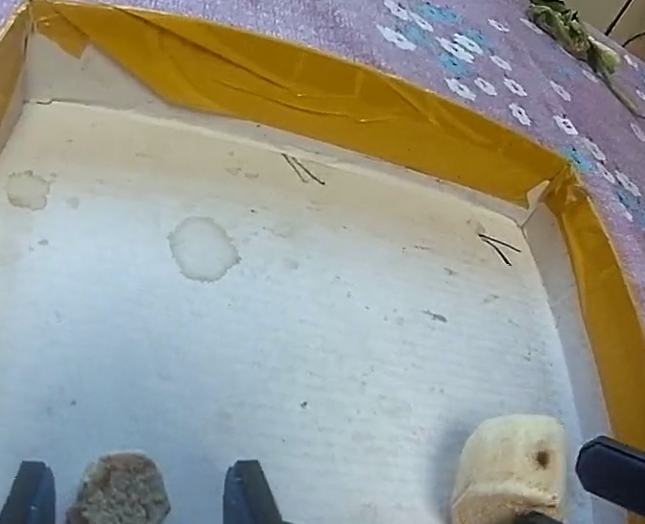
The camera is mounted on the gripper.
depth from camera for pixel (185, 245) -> 17.5 centimeters.
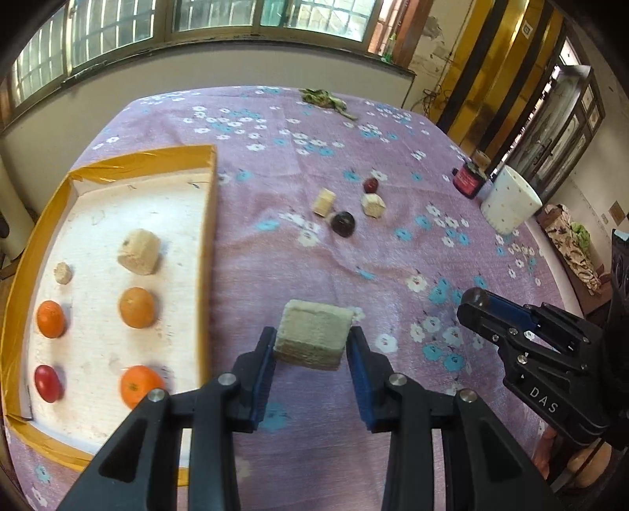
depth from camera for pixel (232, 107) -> 39.0 centimeters.
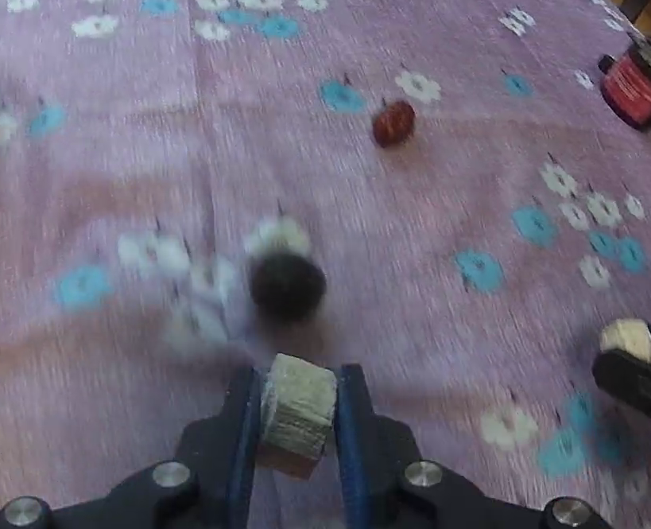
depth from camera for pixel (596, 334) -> 20.5 centimeters.
